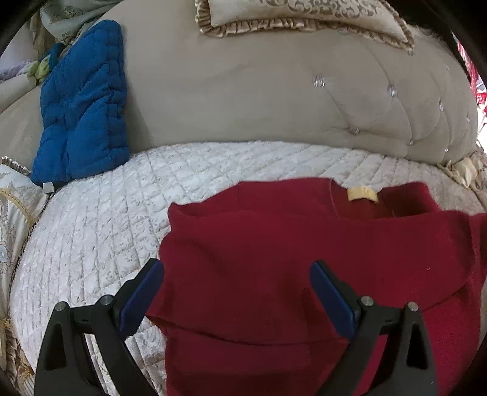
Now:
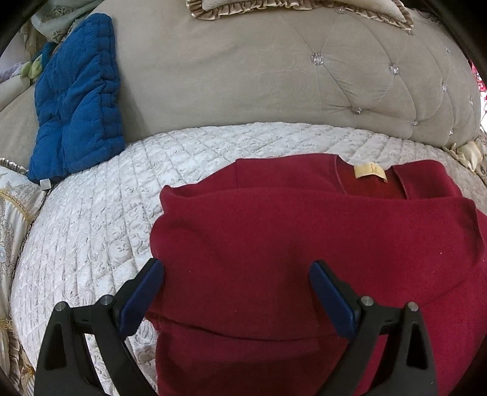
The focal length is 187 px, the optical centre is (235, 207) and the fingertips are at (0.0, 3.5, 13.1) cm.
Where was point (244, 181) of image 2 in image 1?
[245, 203]
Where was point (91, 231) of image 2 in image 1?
[97, 240]
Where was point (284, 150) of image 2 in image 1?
[283, 172]
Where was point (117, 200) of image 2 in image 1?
[123, 211]
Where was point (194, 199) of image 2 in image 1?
[199, 219]
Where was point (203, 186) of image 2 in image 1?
[207, 206]
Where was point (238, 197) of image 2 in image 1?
[240, 218]
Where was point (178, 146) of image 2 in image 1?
[182, 162]
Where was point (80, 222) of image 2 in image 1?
[86, 230]
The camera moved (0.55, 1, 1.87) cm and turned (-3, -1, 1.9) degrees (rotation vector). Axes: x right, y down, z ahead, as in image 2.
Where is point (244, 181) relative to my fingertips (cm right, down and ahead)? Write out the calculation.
Match in image 1: (245, 203)
Lens distortion: small
With the camera's turn undone = (245, 203) rotated by (3, 1, -1.9) degrees = (248, 193)
Parallax in y = 193 - 181 = 12 px
Pixels from centre = 193 - 207 = -14 px
Depth = (focal length · move down - pixels from centre · move ahead) / parallax = (187 · 1 - (-14) · 1.87) / 12 = (187 - (-26.18)) / 12 = 213.18 / 12 = 17.8 cm
Right of the camera = (x - centre x) · depth / focal length = (244 - 235) · 17.8 / 187 = 0.9 cm
Down from the camera = (y - centre y) · depth / focal length = (181 - 207) · 17.8 / 187 = -2.5 cm
From the fingertips = (right, down, depth) - fingertips = (0.9, -2.5, 17.8) - (0.0, 3.5, 13.1) = (0.9, -6.0, 4.7) cm
If I closed now, would that point be between the fingertips? no
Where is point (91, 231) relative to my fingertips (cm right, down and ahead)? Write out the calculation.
Match in image 1: (97, 240)
Lens distortion: too large to triangulate
Depth ≈ 20.1 cm
Right of the camera ≈ -20.1 cm
Down from the camera ≈ 3.3 cm
From the fingertips = (right, down, depth) - fingertips = (-20.1, 3.3, 20.1) - (0.0, 3.5, 13.1) = (-20.1, -0.2, 7.0) cm
If I closed now, would that point be between the fingertips? no
